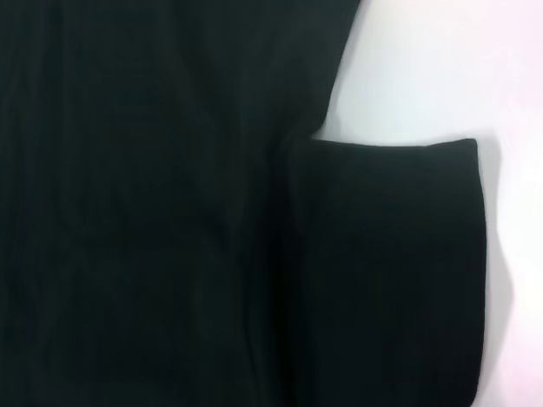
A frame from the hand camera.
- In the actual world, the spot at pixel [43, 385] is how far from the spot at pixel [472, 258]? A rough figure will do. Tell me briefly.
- 225 mm or so.
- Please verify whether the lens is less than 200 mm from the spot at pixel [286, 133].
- Nope.
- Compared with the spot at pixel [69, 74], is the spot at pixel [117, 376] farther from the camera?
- Nope.
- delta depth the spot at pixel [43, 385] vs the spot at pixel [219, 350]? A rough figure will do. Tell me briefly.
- Something like 41 mm.
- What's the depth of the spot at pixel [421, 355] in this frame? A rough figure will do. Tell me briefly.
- Somewhere near 199 mm.
